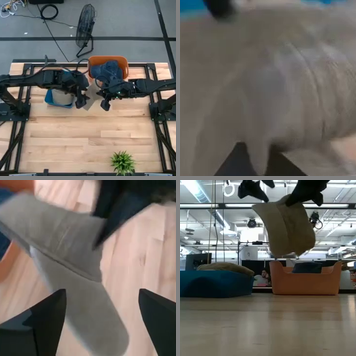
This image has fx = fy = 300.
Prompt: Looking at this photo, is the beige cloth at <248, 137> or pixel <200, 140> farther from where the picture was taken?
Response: Pixel <200, 140>.

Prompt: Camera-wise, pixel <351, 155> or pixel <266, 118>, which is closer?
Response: Pixel <266, 118>.

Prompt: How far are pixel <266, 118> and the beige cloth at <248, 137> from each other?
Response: Approximately 0.4 in.

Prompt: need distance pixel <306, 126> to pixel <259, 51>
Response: Approximately 1.3 in.

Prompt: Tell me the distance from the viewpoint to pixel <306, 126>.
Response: Approximately 3.9 in.

